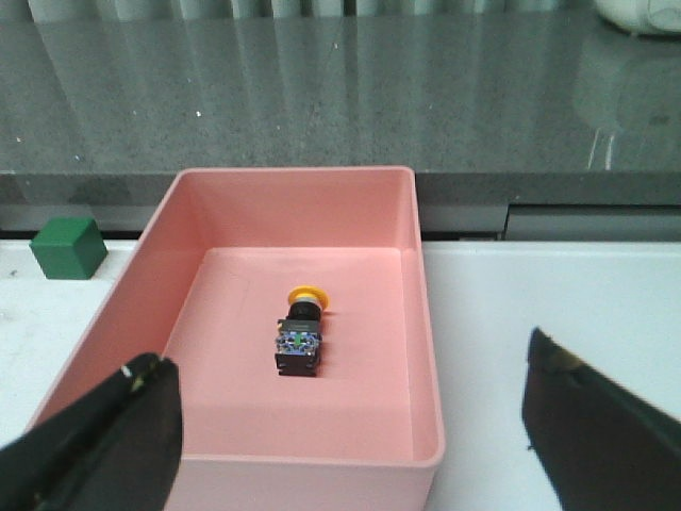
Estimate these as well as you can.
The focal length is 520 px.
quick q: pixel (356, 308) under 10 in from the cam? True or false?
false
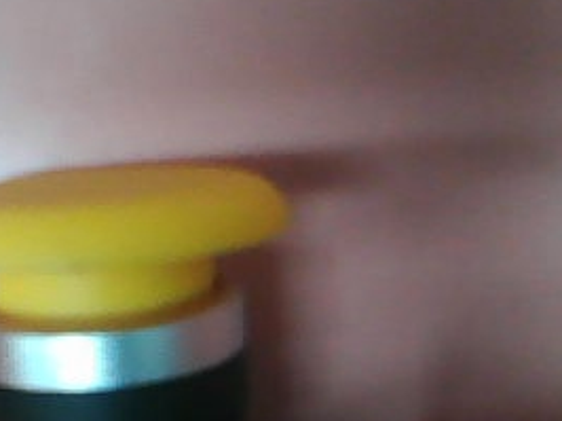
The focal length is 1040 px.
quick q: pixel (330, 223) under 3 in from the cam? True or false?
false
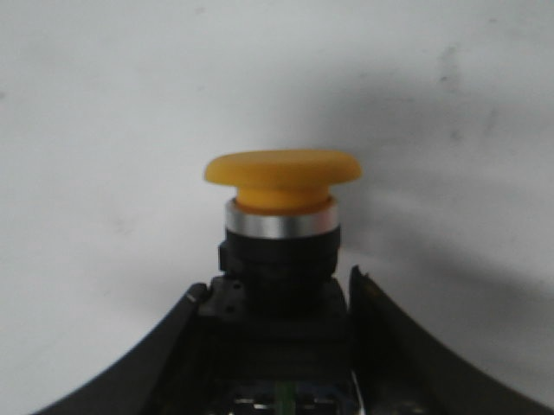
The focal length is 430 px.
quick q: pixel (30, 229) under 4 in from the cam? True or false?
false
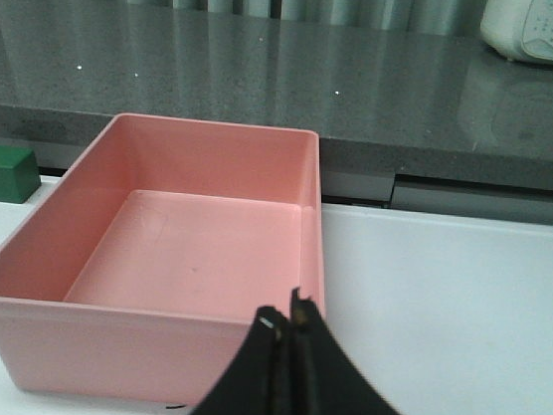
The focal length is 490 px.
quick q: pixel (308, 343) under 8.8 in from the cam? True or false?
true
